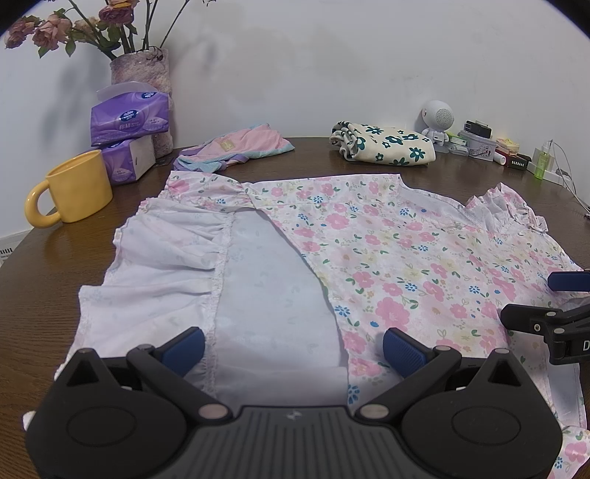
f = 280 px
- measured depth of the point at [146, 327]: 15.1 cm.
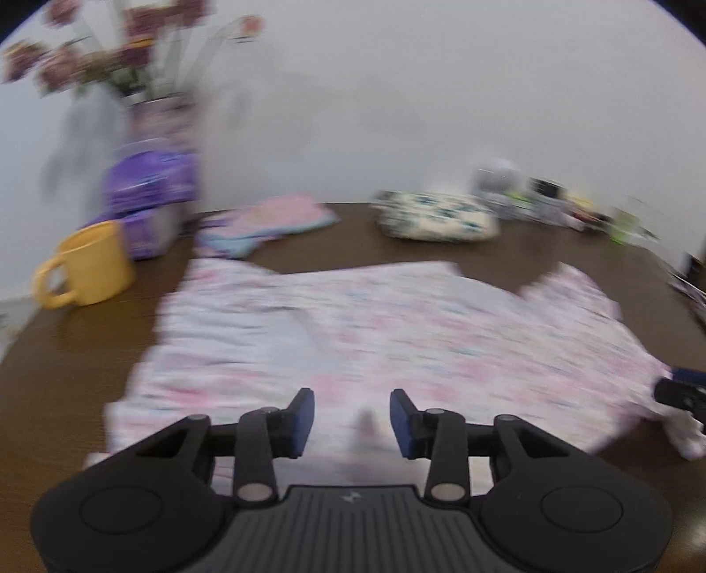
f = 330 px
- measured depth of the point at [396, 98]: 54.7 cm.
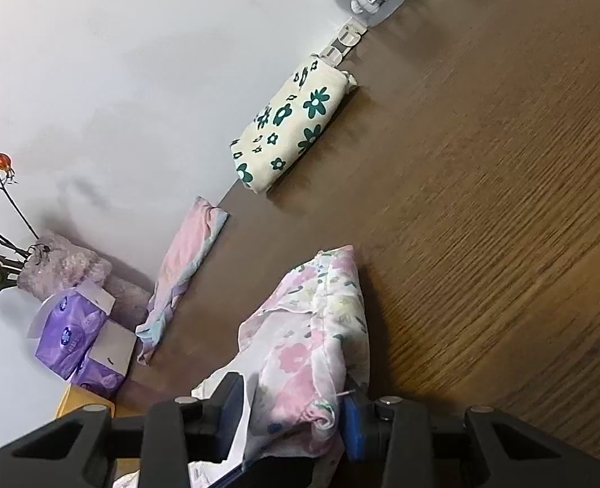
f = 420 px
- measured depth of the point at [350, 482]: 13.5 cm.
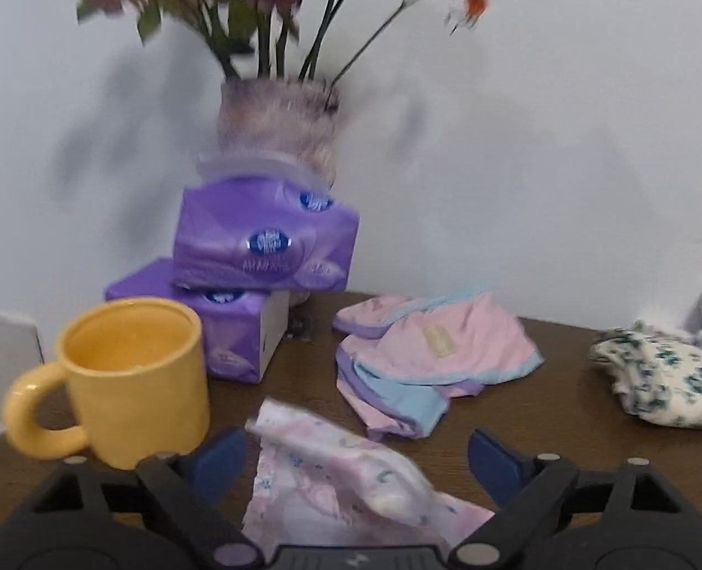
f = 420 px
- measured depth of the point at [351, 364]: 33.5 cm.
